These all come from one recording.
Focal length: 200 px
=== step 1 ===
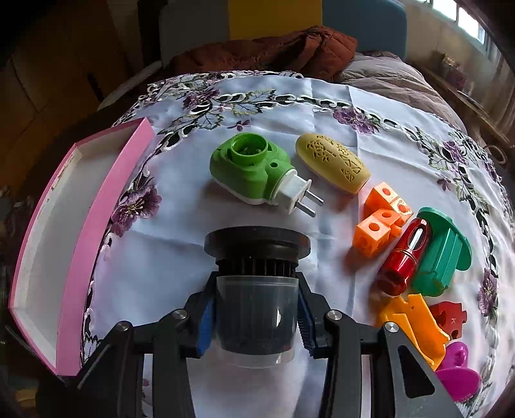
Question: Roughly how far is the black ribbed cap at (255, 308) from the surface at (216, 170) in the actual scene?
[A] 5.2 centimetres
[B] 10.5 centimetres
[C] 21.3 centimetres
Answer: B

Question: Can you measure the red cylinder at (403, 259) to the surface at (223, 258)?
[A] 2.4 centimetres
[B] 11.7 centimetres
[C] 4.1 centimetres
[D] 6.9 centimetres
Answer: B

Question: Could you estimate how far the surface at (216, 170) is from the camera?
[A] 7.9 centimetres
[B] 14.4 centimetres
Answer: B

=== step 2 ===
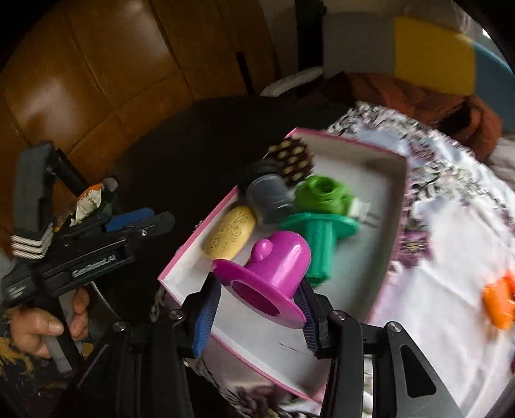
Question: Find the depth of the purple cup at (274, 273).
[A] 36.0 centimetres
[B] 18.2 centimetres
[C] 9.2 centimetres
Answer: C

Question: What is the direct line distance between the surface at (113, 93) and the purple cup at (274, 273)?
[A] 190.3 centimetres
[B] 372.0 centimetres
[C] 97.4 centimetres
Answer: C

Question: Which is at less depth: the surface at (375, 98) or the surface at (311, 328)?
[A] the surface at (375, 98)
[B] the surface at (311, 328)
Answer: B

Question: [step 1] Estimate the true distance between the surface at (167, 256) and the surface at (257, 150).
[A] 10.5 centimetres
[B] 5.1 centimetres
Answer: A

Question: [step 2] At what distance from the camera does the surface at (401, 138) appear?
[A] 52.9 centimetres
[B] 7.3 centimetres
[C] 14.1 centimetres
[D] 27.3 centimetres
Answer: D

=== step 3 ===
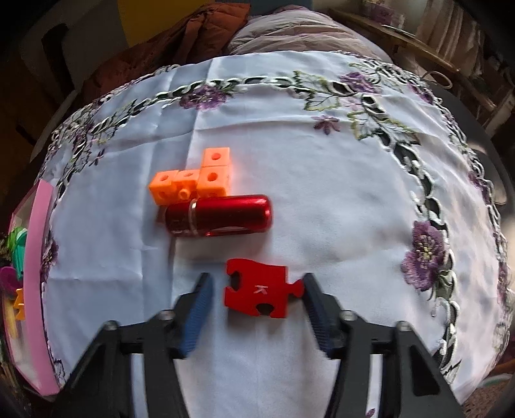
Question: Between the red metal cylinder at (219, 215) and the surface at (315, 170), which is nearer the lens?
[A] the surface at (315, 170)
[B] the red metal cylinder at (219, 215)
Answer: B

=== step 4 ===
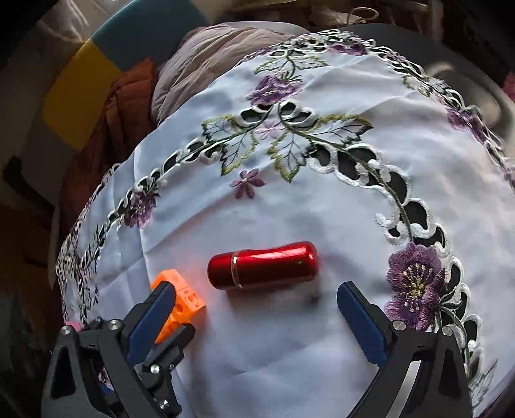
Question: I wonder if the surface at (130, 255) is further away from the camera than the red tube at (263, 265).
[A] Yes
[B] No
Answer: A

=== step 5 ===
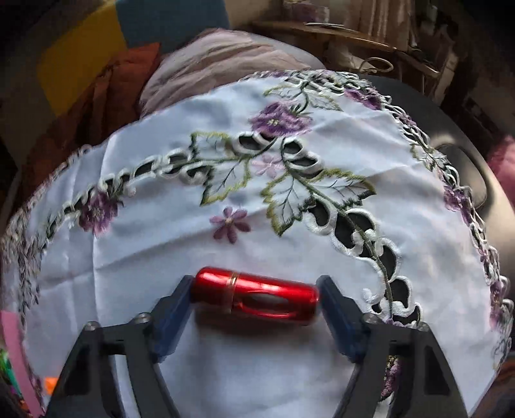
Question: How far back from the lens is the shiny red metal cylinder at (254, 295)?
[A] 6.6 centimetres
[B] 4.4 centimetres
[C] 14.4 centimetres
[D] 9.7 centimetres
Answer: D

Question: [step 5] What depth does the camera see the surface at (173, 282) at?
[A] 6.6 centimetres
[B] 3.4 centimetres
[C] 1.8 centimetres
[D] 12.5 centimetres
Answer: D

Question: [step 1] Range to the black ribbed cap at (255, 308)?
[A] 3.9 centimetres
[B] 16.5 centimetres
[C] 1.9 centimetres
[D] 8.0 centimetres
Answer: D

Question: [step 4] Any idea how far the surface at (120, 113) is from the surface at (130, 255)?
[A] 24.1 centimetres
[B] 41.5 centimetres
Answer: B

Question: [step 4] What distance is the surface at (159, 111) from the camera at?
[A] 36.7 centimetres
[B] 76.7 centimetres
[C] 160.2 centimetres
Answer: A

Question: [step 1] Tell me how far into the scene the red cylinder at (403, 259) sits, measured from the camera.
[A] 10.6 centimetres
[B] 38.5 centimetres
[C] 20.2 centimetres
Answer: A

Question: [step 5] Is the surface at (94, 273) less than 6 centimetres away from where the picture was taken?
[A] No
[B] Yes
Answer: A

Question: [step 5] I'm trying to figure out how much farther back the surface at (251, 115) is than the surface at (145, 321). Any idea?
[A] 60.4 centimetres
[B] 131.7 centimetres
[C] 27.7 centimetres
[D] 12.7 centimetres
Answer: D

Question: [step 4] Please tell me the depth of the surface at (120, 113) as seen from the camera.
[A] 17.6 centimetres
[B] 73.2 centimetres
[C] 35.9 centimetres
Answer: C

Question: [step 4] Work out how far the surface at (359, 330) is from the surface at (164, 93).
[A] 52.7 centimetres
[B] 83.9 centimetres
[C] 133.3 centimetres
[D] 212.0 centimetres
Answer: A

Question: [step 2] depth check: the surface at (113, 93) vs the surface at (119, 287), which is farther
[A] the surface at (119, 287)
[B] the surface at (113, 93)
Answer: B

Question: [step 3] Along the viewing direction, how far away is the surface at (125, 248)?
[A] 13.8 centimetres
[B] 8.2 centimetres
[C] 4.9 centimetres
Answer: A

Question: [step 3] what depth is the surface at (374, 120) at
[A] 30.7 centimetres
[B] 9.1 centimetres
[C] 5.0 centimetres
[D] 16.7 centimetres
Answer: D

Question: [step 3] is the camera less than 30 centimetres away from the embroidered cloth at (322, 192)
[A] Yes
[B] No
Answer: A

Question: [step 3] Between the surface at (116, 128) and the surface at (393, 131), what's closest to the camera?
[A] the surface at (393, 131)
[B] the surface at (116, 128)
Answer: A

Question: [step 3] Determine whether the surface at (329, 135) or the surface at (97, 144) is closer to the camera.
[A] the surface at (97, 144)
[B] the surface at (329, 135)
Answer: B

